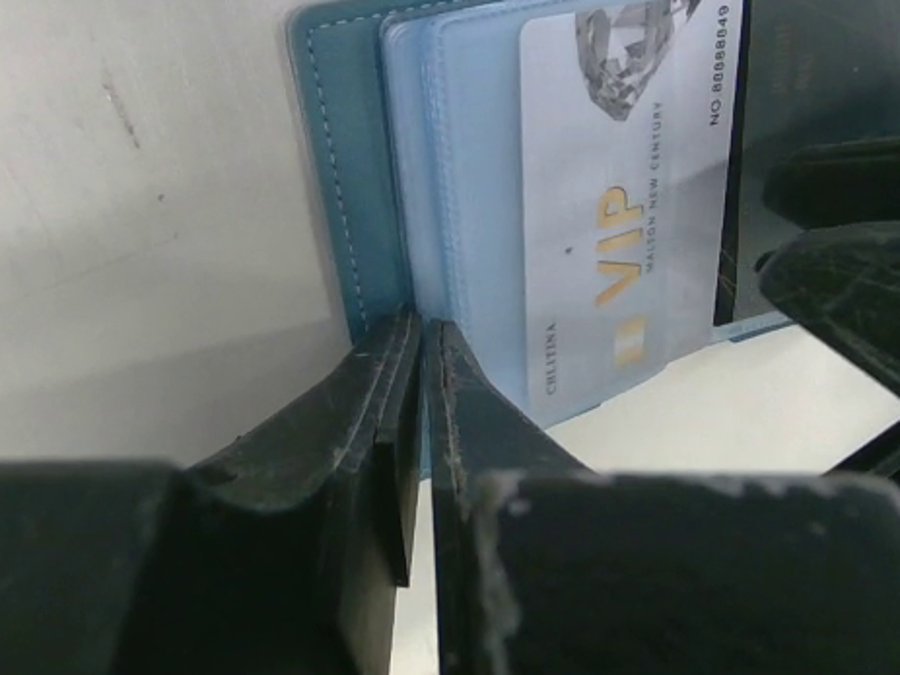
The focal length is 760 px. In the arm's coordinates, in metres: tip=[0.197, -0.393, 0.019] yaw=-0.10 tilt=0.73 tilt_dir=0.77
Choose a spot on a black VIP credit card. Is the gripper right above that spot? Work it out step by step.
Black VIP credit card: pixel (836, 43)
Going straight down, the gripper lands at: (405, 312)
Offset right in the image ≈ 0.097 m
Offset up in the image ≈ 0.051 m
Image right, in the arm's axes = (cos(yaw), sin(yaw)) = (cos(-0.10), sin(-0.10)) = (0.995, -0.100)
Image up, in the arm's axes = (-sin(yaw), cos(yaw)) = (0.100, 0.995)
Move = offset right × image right + offset up × image up = 0.097 × (0.995, -0.100) + 0.051 × (0.100, 0.995) = (0.102, 0.041) m
Target = tip + move = (0.197, -0.393) + (0.102, 0.041) = (0.299, -0.352) m
Distance to move = √(0.102² + 0.041²) = 0.110 m
Lined up (within 0.02 m)? 0.110 ≥ 0.02, so no
